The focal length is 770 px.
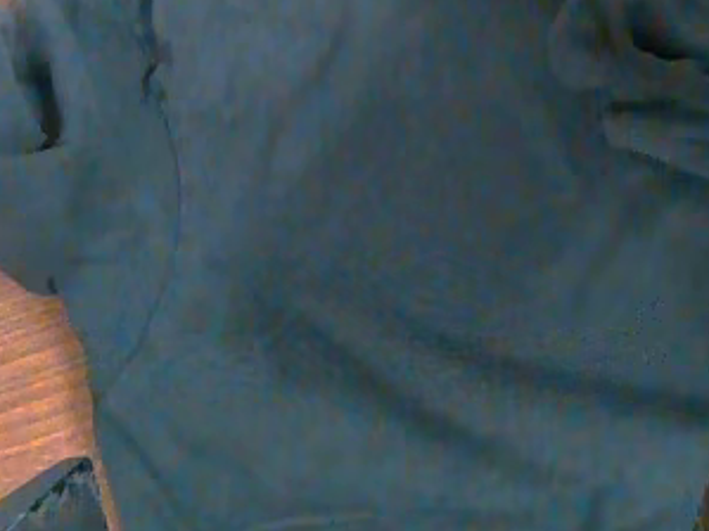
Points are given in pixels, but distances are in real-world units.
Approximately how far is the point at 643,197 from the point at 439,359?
10.6cm

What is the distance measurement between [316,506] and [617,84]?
8.29 inches

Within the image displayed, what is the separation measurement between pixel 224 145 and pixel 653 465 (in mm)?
211

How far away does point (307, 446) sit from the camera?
11.49 inches

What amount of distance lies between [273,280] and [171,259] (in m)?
0.043

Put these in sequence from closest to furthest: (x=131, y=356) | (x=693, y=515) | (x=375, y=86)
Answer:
(x=693, y=515), (x=131, y=356), (x=375, y=86)

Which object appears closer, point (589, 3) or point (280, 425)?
point (280, 425)

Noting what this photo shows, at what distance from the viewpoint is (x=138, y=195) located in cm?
32.3

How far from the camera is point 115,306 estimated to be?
0.311 metres

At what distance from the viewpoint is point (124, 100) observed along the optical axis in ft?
1.100

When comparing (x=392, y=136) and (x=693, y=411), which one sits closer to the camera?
(x=693, y=411)

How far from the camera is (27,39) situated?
346 mm

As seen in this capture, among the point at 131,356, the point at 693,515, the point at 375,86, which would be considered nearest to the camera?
the point at 693,515

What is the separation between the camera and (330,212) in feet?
1.034

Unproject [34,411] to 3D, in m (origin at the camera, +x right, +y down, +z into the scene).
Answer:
(-0.120, 0.055, 0.303)

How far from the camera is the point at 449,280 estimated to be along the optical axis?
0.304 m

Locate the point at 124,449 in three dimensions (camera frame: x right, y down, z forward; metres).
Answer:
(-0.085, 0.068, 0.297)

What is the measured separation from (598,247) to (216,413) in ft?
0.530

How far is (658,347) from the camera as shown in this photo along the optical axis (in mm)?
290

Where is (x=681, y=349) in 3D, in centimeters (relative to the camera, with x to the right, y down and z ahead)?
(12.6, 3.2, 28.9)

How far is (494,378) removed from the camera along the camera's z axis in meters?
0.293

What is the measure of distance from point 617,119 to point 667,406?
11.9 centimetres

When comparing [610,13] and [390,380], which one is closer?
[390,380]
